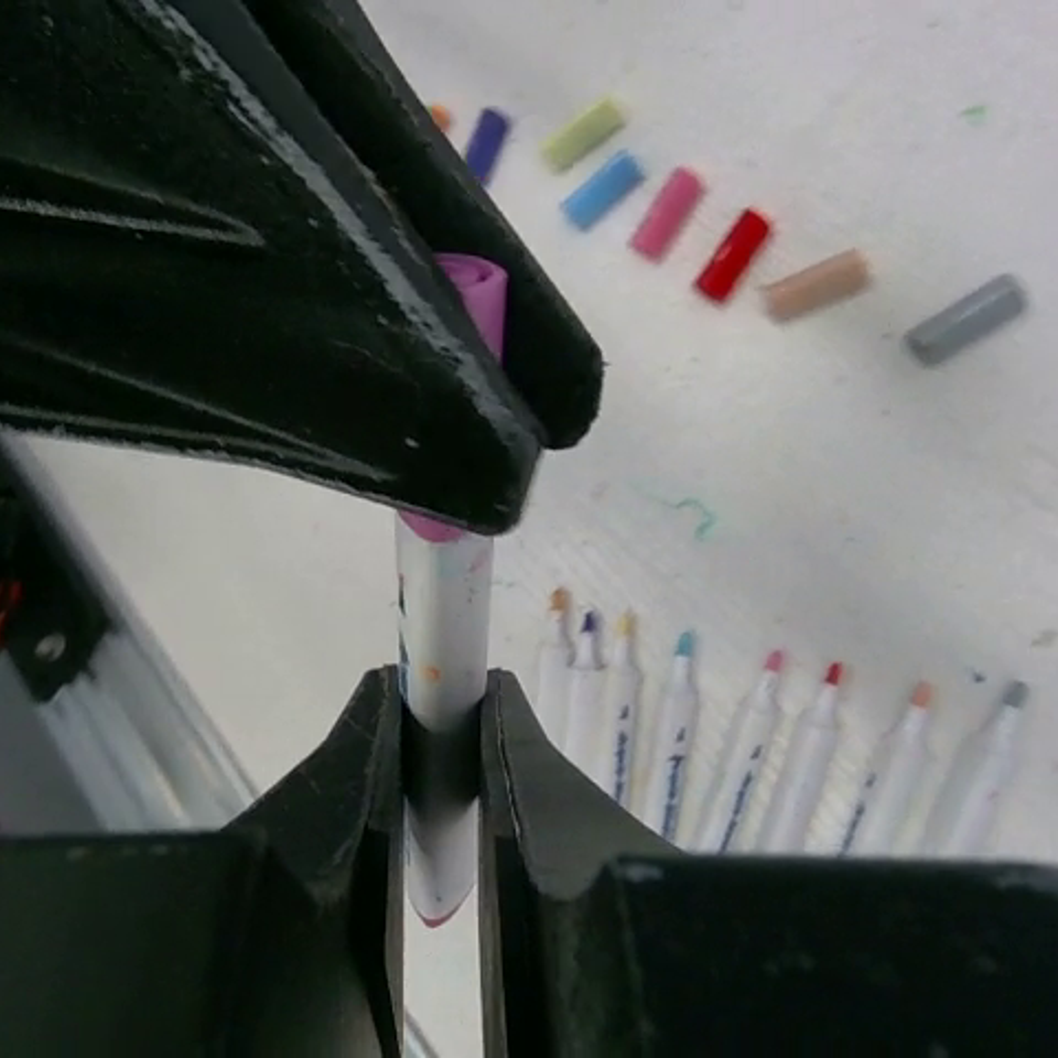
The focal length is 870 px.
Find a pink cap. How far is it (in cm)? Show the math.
Position in the image: (679, 197)
Edge pixels: (640, 254), (693, 173)
Size in the image = √((693 − 640)² + (254 − 173)²) = 97 px
Physical size ≈ 3.2 cm
Distance from the camera = focal length × physical size ÷ size in the image = 870 × 3.2 ÷ 97 = 28.7 cm
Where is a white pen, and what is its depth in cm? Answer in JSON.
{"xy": [900, 759], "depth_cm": 26.4}
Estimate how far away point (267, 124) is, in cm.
7.3
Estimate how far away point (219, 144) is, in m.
0.08
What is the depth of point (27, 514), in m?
0.48
